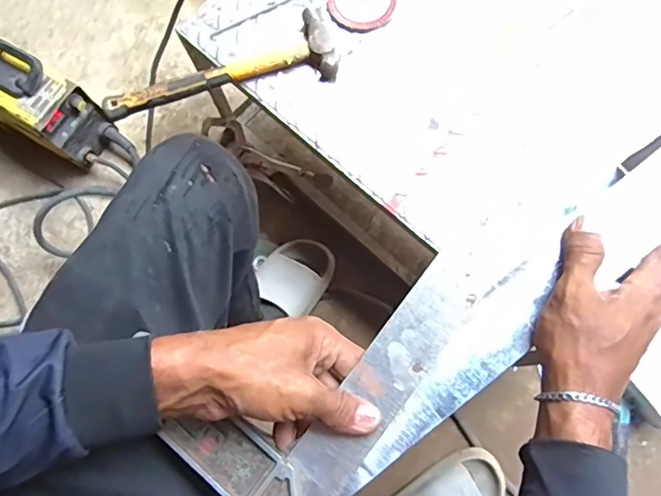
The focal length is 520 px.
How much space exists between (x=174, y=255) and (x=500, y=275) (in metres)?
0.25

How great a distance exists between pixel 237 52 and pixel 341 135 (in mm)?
190

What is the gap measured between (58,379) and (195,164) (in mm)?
206

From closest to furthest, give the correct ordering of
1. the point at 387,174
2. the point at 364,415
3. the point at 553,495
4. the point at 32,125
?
the point at 553,495
the point at 364,415
the point at 387,174
the point at 32,125

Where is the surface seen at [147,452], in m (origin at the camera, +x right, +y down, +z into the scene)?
(-0.131, 0.146, 0.382)

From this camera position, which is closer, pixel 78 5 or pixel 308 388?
pixel 308 388

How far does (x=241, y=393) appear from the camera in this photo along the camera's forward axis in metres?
0.32

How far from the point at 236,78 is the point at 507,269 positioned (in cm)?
47.4

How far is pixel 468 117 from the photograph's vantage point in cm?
67.3

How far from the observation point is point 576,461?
1.015 ft

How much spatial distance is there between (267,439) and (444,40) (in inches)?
22.85

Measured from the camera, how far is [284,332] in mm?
346

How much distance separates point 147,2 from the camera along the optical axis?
1.12m

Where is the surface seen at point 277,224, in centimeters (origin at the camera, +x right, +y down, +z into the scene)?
(-10.0, -4.6, 98.3)

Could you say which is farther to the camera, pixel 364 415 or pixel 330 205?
pixel 330 205

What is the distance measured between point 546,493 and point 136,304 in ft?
1.03

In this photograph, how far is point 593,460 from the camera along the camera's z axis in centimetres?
30.8

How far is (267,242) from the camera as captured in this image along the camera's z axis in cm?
95.7

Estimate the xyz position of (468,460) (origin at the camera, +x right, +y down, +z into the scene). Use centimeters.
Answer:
(21.9, 33.5, 82.3)

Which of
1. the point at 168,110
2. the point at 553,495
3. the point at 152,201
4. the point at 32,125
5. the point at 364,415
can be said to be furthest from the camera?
the point at 168,110

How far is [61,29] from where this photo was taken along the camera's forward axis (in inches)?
43.39

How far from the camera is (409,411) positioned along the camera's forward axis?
1.180 feet
